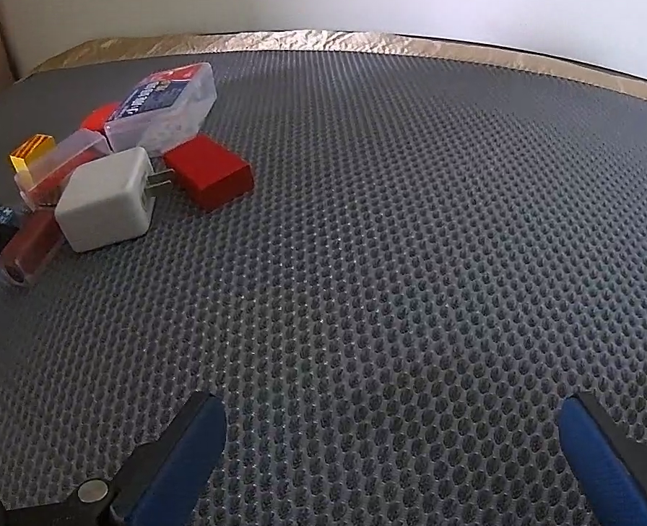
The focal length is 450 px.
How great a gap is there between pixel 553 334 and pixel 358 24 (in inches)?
16.24

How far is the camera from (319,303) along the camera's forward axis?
17.2cm

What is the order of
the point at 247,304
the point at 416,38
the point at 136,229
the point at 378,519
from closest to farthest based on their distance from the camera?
1. the point at 378,519
2. the point at 247,304
3. the point at 136,229
4. the point at 416,38

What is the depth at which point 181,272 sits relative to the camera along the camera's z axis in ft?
0.639

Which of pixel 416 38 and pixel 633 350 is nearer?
pixel 633 350

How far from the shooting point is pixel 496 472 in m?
0.116

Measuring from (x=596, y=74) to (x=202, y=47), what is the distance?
416 millimetres

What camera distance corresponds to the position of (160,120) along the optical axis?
10.14 inches

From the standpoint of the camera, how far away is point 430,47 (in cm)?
35.2

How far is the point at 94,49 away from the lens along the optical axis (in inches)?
22.60

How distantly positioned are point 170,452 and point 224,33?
0.557 metres

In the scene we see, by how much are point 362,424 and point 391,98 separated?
22.3cm

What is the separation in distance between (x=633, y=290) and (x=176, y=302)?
0.634 feet

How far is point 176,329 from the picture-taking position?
0.173 m

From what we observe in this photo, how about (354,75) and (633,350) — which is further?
(354,75)

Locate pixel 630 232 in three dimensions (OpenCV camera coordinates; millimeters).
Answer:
(145, -15, 175)

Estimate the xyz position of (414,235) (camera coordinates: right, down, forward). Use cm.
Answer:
(3.9, -1.2, 19.1)

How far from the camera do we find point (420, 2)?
393mm

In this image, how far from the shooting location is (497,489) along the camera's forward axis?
11.4 cm

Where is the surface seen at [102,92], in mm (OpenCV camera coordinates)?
(-249, -183, 422)

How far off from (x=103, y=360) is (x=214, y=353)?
0.167 ft

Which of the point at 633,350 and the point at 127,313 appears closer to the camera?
the point at 633,350

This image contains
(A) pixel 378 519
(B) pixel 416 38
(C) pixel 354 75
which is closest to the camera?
(A) pixel 378 519
